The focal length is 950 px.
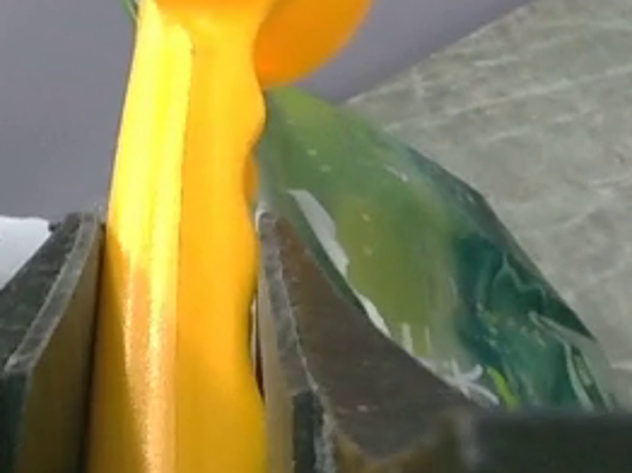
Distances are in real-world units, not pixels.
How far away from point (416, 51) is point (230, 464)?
28.86 inches

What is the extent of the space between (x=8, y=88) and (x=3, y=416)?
76.0 cm

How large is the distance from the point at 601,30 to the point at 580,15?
30 millimetres

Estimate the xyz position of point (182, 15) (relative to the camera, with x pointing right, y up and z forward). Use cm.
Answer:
(-2.4, 3.9, 16.2)

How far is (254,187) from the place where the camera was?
0.474ft

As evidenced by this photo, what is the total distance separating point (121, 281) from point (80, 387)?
0.070ft

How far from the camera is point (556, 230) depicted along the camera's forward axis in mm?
586

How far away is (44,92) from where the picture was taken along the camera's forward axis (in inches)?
31.20

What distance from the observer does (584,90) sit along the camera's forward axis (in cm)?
65.3

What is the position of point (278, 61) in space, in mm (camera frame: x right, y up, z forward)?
(-7, 33, 176)

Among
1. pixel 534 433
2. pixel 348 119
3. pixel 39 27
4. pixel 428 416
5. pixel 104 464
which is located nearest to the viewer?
pixel 534 433

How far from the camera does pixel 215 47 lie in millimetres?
159

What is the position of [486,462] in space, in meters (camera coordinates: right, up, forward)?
(0.006, -0.008, 0.035)

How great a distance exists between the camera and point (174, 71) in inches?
6.03

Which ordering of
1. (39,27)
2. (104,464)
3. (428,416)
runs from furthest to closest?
(39,27) → (104,464) → (428,416)

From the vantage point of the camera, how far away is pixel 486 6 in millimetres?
797

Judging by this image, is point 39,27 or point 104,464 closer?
point 104,464

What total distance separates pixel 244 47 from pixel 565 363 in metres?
0.278

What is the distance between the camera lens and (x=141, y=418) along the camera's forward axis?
0.115 metres

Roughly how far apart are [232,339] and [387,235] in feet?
0.783

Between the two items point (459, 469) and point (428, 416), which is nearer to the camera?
point (459, 469)

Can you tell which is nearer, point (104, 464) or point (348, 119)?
point (104, 464)

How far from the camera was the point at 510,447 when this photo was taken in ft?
0.115
